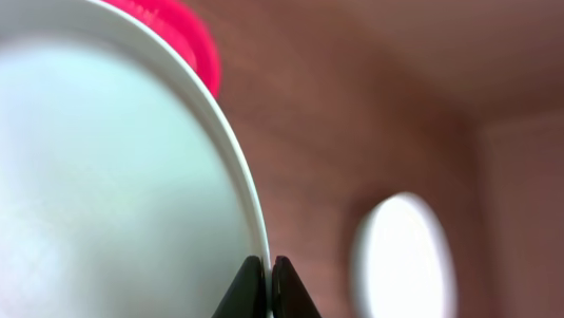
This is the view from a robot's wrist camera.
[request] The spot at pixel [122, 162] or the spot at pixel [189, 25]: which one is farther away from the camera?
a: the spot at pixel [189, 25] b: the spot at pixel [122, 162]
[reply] a: the spot at pixel [189, 25]
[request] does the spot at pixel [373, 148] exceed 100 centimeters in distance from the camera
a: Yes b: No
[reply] b: No
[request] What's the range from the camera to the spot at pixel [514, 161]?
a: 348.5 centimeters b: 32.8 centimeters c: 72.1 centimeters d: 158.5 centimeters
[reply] c: 72.1 centimeters
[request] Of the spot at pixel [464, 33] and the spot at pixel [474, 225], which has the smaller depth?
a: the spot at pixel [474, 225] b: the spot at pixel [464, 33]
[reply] b: the spot at pixel [464, 33]
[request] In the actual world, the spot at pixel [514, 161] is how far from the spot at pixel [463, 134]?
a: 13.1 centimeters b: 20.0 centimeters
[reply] a: 13.1 centimeters
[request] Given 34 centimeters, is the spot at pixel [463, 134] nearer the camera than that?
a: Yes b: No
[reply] b: No
